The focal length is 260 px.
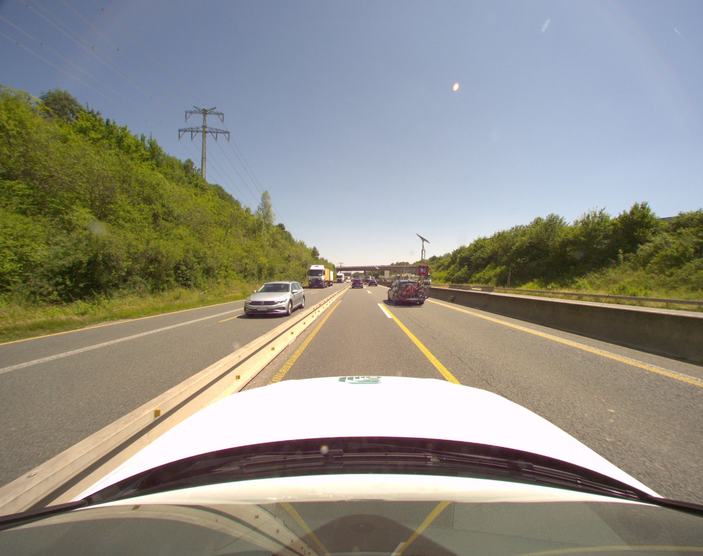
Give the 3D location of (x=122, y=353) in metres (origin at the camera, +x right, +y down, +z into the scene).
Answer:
(-4.98, 1.61, 5.60)

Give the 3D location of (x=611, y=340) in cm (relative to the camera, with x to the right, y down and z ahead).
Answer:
(599, 148, 618)

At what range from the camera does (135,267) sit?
14240 millimetres

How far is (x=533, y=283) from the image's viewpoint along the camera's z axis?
4103 centimetres

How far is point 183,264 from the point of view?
17406 mm

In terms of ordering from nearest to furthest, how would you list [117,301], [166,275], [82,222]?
[117,301] < [82,222] < [166,275]

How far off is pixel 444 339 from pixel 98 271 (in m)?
15.4

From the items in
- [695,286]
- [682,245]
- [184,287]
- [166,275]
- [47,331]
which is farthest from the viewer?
[682,245]

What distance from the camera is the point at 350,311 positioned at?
40.9 ft

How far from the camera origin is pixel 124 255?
43.0 feet

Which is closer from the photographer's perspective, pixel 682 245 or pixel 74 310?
pixel 74 310

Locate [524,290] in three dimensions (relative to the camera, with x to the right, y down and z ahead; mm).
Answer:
(24410, 2058, 38164)

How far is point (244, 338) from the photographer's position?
22.3 ft

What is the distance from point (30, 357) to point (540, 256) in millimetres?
59301

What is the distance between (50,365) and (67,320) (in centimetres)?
573

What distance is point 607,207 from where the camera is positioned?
36669 mm

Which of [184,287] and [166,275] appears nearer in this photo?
[166,275]

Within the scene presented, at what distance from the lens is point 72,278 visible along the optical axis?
11.4 metres

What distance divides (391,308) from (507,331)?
6.44 meters

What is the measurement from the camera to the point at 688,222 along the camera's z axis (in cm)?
2873

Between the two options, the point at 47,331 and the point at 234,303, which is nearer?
the point at 47,331

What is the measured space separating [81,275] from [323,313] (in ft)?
36.3

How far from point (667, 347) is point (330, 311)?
1024 cm
